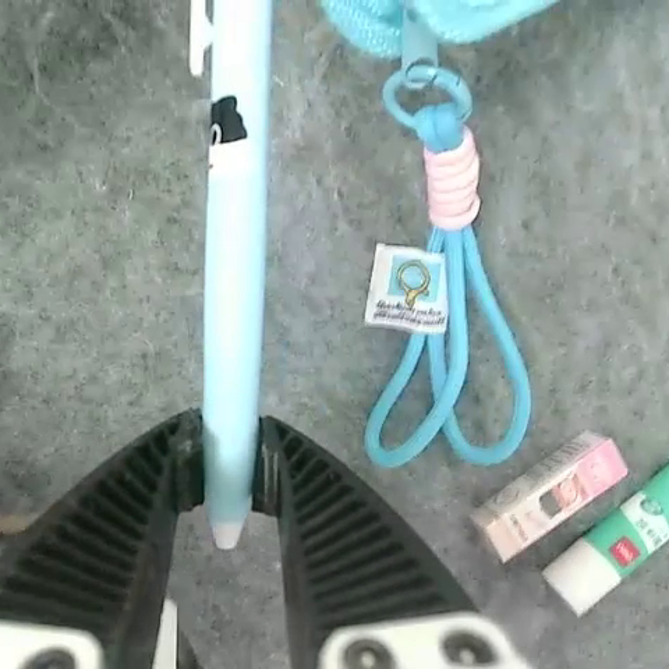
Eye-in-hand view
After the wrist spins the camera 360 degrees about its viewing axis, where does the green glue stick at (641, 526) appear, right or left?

right

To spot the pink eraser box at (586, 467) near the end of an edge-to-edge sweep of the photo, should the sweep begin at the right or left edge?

left

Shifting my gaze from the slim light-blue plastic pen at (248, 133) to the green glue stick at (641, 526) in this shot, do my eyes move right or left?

right

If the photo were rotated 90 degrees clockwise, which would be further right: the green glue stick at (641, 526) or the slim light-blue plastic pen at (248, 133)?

the slim light-blue plastic pen

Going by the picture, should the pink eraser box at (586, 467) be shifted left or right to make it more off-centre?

right

